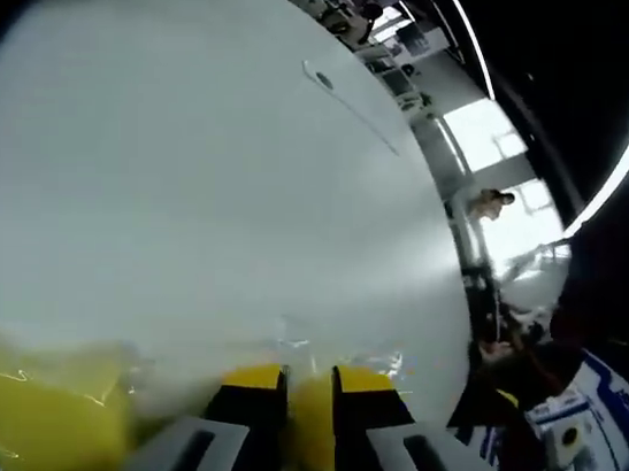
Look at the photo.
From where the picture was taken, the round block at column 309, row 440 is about 4.5 inches away.
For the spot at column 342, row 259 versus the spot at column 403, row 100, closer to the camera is the spot at column 342, row 259.
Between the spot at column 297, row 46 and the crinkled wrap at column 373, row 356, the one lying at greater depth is the spot at column 297, row 46.
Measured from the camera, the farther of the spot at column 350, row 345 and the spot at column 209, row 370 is the spot at column 350, row 345.
